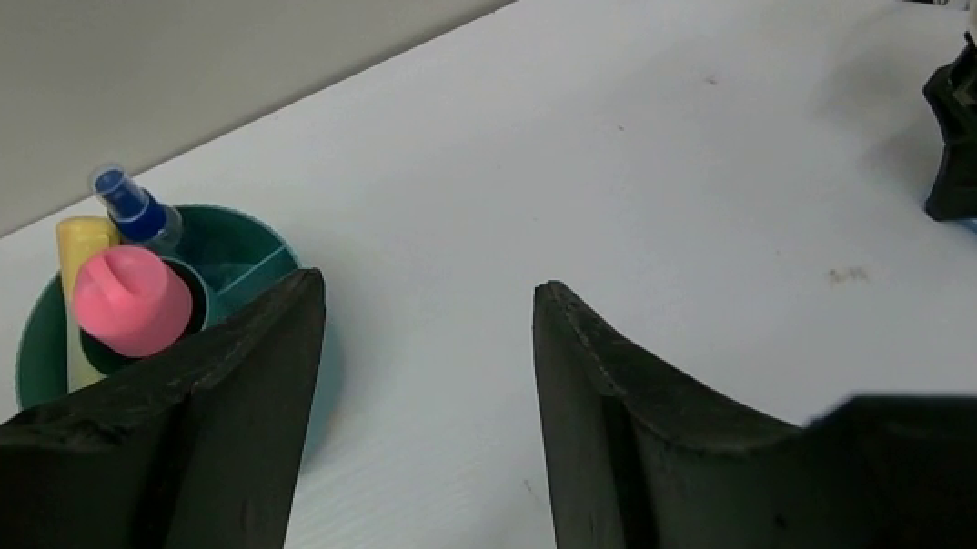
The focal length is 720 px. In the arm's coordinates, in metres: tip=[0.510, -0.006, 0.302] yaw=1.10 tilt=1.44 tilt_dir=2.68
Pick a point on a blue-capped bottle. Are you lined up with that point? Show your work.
Blue-capped bottle: at (131, 209)
Going straight down, the gripper lands at: (478, 518)
Error right in the image ≈ -0.155 m
Error up in the image ≈ 0.112 m
Image right, in the arm's axes = (cos(yaw), sin(yaw)) = (cos(1.10), sin(1.10)) = (0.454, 0.891)
Image up, in the arm's axes = (-sin(yaw), cos(yaw)) = (-0.891, 0.454)
Move = error right * image right + error up * image up = -0.155 * (0.454, 0.891) + 0.112 * (-0.891, 0.454) = (-0.170, -0.087) m
Target = tip + move = (0.510, -0.006) + (-0.170, -0.087) = (0.340, -0.093) m
Distance to move = sqrt((-0.170)^2 + (-0.087)^2) = 0.191 m
Lined up (within 0.02 m)? 0.191 >= 0.02, so no
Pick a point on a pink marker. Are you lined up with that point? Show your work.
Pink marker: at (131, 299)
Going straight down, the gripper lands at: (478, 518)
Error right in the image ≈ -0.136 m
Error up in the image ≈ 0.061 m
Image right, in the arm's axes = (cos(yaw), sin(yaw)) = (cos(1.10), sin(1.10)) = (0.454, 0.891)
Image up, in the arm's axes = (-sin(yaw), cos(yaw)) = (-0.891, 0.454)
Move = error right * image right + error up * image up = -0.136 * (0.454, 0.891) + 0.061 * (-0.891, 0.454) = (-0.116, -0.093) m
Target = tip + move = (0.510, -0.006) + (-0.116, -0.093) = (0.394, -0.099) m
Distance to move = sqrt((-0.116)^2 + (-0.093)^2) = 0.149 m
Lined up (within 0.02 m)? 0.149 >= 0.02, so no
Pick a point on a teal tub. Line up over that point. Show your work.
Teal tub: at (40, 349)
Going straight down, the gripper lands at: (478, 518)
Error right in the image ≈ -0.216 m
Error up in the image ≈ 0.065 m
Image right, in the arm's axes = (cos(yaw), sin(yaw)) = (cos(1.10), sin(1.10)) = (0.454, 0.891)
Image up, in the arm's axes = (-sin(yaw), cos(yaw)) = (-0.891, 0.454)
Move = error right * image right + error up * image up = -0.216 * (0.454, 0.891) + 0.065 * (-0.891, 0.454) = (-0.156, -0.163) m
Target = tip + move = (0.510, -0.006) + (-0.156, -0.163) = (0.354, -0.169) m
Distance to move = sqrt((-0.156)^2 + (-0.163)^2) = 0.226 m
Lined up to begin with (within 0.02 m)? 0.226 >= 0.02, so no
